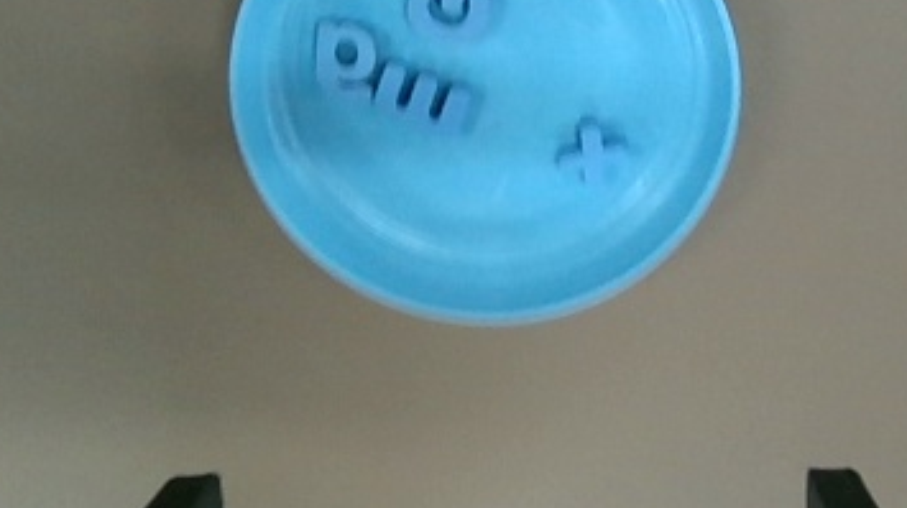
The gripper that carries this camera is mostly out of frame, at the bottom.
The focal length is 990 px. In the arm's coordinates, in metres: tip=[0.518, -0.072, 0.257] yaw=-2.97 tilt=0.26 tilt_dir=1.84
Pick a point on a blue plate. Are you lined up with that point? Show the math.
Blue plate: pixel (486, 59)
Where the gripper would land: (529, 52)
Gap right in the picture ≈ -0.017 m
Gap up in the picture ≈ -0.002 m
Picture right, in the arm's axes = (cos(yaw), sin(yaw)) = (cos(-2.97), sin(-2.97)) = (-0.985, -0.171)
Picture up, in the arm's axes = (-sin(yaw), cos(yaw)) = (0.171, -0.985)
Move = gap right × picture right + gap up × picture up = -0.017 × (-0.985, -0.171) + (-0.002) × (0.171, -0.985) = (0.016, 0.005) m
Target = tip + move = (0.518, -0.072) + (0.016, 0.005) = (0.534, -0.067) m
Distance to move = √(0.016² + 0.005²) = 0.017 m
Lined up (within 0.02 m)? 0.017 < 0.02, so yes
